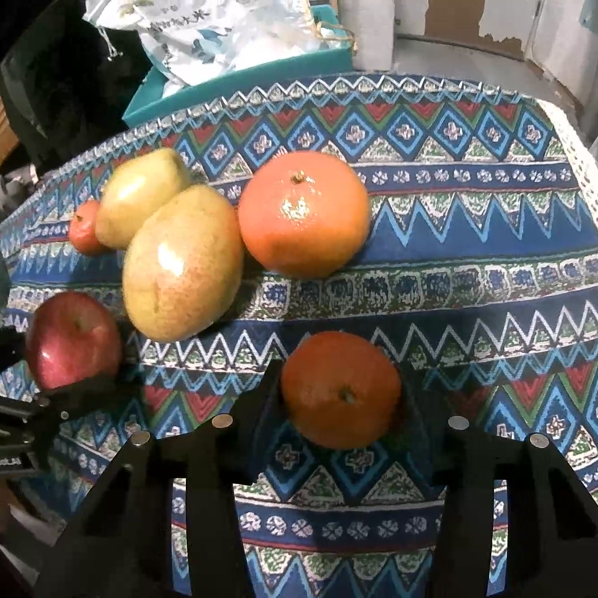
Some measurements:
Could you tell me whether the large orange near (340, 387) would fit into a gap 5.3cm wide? yes
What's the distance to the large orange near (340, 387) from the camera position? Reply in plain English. Its depth is about 8.7cm.
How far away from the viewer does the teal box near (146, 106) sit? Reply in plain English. About 26.3cm from the camera.
